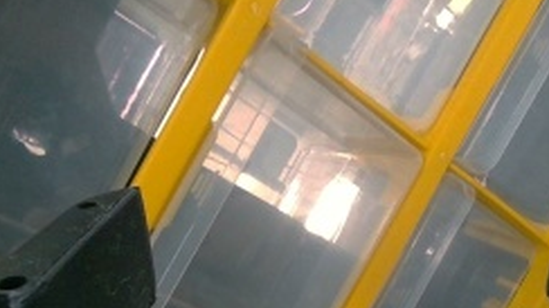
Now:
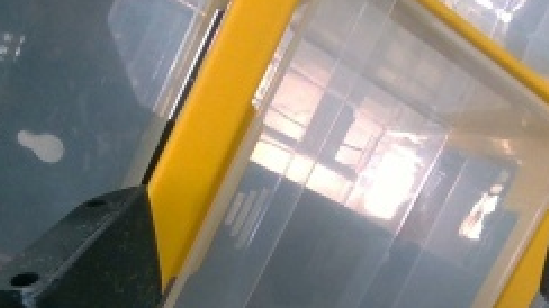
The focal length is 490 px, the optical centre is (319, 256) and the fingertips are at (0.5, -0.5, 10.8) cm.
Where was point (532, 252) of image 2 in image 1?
[392, 235]
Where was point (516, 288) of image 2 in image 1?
[381, 259]
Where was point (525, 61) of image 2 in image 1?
[392, 109]
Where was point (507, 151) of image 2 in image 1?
[383, 166]
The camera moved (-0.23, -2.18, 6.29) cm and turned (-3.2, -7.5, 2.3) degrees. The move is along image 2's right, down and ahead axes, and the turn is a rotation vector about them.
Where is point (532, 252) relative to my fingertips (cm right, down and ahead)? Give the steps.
Same point in image 1: (392, 235)
Lens distortion: small
Without the rotation = (392, 235) rotated by (3.2, 7.5, -2.3) degrees = (458, 202)
Parallax in x = 458 - 532 = -74 px
Pixels from centre = 458 - 319 = 139 px
Depth = (focal length · move right - pixels from centre · move ahead) / parallax = (490 · (-0.23) - 139 · 6.29) / (-74) = (-112.7 - 874.31) / (-74) = -987.01 / (-74) = 13.3 cm
Right of the camera = (x - centre x) · depth / focal length = (532 - 319) · 13.3 / 490 = 5.8 cm
Down from the camera = (y - centre y) · depth / focal length = (252 - 256) · 13.3 / 490 = -0.1 cm
From the fingertips = (right, down, depth) - fingertips = (5.8, -0.1, 13.3) - (0.5, -0.5, 10.8) = (5.3, 0.4, 2.5) cm
Would the fingertips close on that exact spot? no
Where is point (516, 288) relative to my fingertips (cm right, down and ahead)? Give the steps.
Same point in image 1: (381, 259)
Lens distortion: small
Without the rotation = (381, 259) rotated by (3.2, 7.5, -2.3) degrees = (447, 227)
Parallax in x = 447 - 516 = -69 px
Pixels from centre = 447 - 319 = 128 px
Depth = (focal length · move right - pixels from centre · move ahead) / parallax = (490 · (-0.23) - 128 · 6.29) / (-69) = (-112.7 - 805.12) / (-69) = -917.82 / (-69) = 13.3 cm
Right of the camera = (x - centre x) · depth / focal length = (516 - 319) · 13.3 / 490 = 5.3 cm
Down from the camera = (y - centre y) · depth / focal length = (288 - 256) · 13.3 / 490 = 0.9 cm
From the fingertips = (right, down, depth) - fingertips = (5.3, 0.9, 13.3) - (0.5, -0.5, 10.8) = (4.8, 1.4, 2.5) cm
Would the fingertips close on that exact spot? no
